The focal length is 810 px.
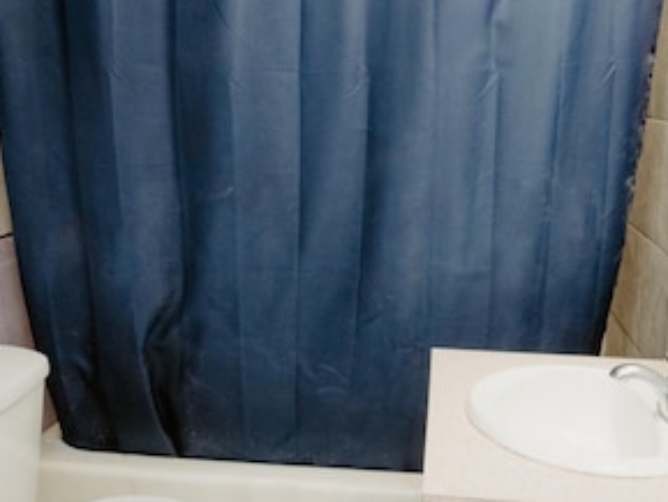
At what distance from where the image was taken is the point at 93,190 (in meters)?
2.02

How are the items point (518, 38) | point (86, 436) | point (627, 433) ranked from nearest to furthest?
point (627, 433) < point (518, 38) < point (86, 436)

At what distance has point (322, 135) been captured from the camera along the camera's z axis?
1.93 metres

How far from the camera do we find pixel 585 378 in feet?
5.26

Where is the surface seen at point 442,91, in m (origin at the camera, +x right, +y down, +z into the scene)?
(0.25, -0.37, 1.87)

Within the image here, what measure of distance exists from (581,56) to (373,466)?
1.14m

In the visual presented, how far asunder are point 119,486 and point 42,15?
47.8 inches

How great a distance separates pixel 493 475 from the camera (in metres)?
1.19

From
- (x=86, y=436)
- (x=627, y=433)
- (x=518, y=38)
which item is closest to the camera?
(x=627, y=433)

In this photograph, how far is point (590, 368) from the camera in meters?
1.62

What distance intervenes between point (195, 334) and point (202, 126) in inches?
21.1

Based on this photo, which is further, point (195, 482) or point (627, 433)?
point (195, 482)

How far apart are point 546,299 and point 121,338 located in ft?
3.53

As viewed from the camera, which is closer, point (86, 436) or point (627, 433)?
point (627, 433)

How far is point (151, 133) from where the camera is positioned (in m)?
1.97

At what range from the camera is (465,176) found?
1902 mm

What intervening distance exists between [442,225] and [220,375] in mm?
698

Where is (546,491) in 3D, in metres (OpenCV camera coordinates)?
(0.30, 0.34, 1.15)

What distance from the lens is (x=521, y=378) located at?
5.16ft

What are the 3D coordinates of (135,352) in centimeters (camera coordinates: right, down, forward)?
(-52, 26, 209)

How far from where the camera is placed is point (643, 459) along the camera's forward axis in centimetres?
136

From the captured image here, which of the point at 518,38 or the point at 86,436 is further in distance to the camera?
the point at 86,436

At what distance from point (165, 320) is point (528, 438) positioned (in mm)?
1006
